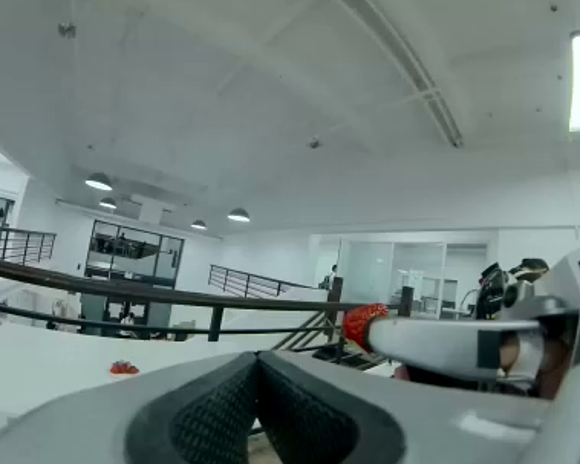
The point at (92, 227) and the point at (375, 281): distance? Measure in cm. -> That's roughly 802.1 cm.
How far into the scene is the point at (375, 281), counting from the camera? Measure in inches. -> Somewhere near 230.0 in.
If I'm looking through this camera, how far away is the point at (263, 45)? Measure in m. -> 2.252 m from the camera.
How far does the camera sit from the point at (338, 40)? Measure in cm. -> It's roughly 217.3 cm from the lens.
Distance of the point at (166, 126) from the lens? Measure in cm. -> Depth: 376.7 cm.
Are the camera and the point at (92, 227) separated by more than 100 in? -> Yes.
